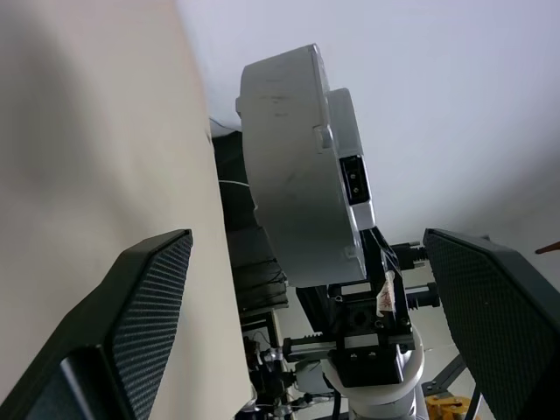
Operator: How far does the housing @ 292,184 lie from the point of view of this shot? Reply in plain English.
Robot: Somewhere near 0.099 m.
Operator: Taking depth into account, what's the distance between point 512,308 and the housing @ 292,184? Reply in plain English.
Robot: Roughly 0.059 m.
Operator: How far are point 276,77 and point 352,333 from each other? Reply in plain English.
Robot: Just about 0.143 m.
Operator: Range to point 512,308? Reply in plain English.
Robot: Close to 0.063 m.
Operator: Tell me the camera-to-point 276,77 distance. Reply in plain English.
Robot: Point 276,77 sits about 0.111 m away.
